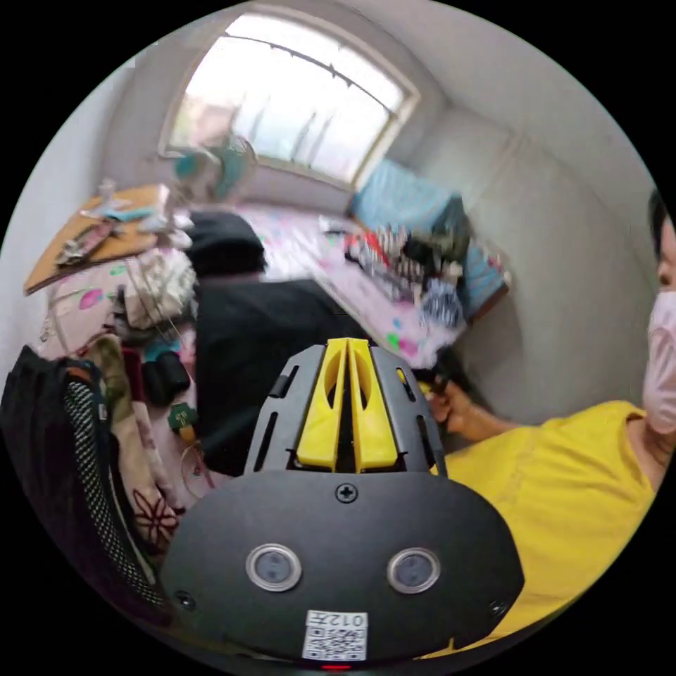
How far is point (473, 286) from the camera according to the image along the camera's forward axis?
1.820 m

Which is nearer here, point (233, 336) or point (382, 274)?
point (233, 336)

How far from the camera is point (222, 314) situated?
310 mm

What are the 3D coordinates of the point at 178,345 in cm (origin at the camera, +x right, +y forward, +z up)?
(-58.0, 57.4, -0.5)

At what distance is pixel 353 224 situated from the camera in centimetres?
243.8

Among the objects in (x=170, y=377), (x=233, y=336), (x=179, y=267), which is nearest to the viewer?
(x=233, y=336)

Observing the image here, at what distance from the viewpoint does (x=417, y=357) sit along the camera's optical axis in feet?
3.776

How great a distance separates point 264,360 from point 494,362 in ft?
9.610

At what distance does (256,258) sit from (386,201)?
6.718 ft

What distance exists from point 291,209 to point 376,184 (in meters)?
1.185

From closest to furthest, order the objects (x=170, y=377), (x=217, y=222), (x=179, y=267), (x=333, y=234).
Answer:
(x=170, y=377)
(x=179, y=267)
(x=217, y=222)
(x=333, y=234)

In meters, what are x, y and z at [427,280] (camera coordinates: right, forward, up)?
(0.801, 1.651, 0.576)

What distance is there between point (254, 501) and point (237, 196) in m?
2.500

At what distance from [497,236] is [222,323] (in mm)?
3037

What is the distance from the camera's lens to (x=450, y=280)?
1757mm

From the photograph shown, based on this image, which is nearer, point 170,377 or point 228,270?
point 170,377

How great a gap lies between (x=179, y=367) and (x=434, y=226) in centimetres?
247.5

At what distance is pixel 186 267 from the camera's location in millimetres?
662

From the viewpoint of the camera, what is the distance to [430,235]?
1.707 meters

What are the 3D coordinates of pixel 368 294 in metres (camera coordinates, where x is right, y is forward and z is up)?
(0.204, 1.372, 0.349)

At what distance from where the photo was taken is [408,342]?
1206mm

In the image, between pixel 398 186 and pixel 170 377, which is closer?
pixel 170 377

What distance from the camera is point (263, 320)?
13.24 inches
